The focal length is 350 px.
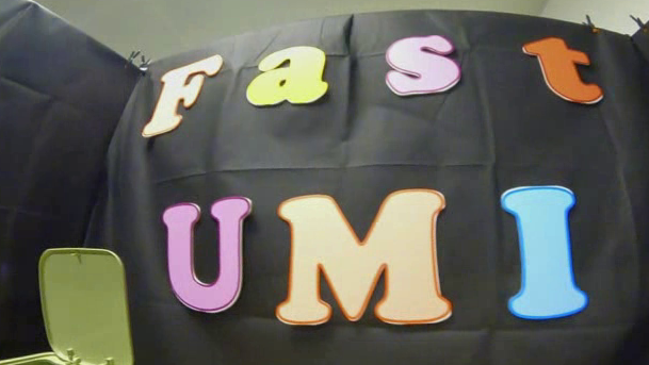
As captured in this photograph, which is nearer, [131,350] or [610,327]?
[131,350]

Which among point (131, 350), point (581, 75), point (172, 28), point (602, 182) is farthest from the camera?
point (172, 28)

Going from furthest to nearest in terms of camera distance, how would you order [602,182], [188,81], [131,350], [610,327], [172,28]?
[172,28] → [188,81] → [602,182] → [610,327] → [131,350]

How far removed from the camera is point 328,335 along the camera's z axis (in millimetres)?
626

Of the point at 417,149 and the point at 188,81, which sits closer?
the point at 417,149

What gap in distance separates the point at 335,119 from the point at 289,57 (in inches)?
12.39

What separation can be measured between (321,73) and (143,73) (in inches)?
31.19

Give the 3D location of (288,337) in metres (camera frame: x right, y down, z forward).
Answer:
(-0.085, 0.370, 0.649)

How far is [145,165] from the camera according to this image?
0.97 metres

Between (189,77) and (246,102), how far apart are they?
0.33m

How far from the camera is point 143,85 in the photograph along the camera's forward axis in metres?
1.14

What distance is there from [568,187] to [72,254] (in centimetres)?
90.7

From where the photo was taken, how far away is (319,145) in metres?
0.81

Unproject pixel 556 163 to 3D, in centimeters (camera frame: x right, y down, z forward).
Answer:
(48.7, -7.5, 60.6)

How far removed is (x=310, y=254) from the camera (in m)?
0.70

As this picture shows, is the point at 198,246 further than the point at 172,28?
No

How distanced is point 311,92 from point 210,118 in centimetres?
31.0

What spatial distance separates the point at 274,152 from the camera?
2.728ft

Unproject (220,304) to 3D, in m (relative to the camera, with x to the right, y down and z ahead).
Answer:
(-0.252, 0.311, 0.718)

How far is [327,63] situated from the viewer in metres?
0.90

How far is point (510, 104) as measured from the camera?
69.7 centimetres

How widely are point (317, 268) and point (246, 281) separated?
0.17 m

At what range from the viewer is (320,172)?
771 mm
